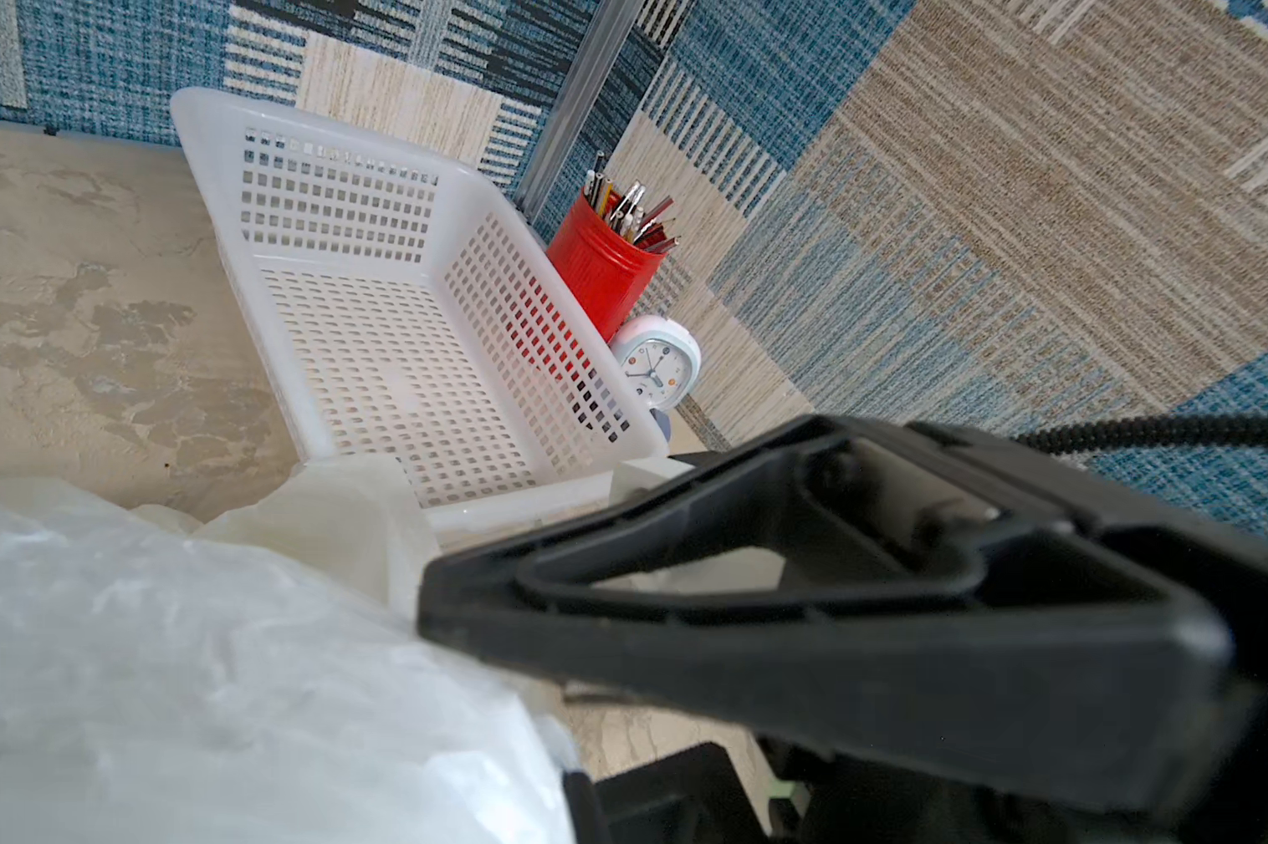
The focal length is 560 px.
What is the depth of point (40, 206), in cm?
39.4
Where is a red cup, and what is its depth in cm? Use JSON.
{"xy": [608, 272], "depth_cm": 51.4}
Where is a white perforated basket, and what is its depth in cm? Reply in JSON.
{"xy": [436, 356], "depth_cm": 51.5}
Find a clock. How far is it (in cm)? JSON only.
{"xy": [653, 345], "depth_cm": 59.1}
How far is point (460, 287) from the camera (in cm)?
56.0
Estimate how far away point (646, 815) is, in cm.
11.2
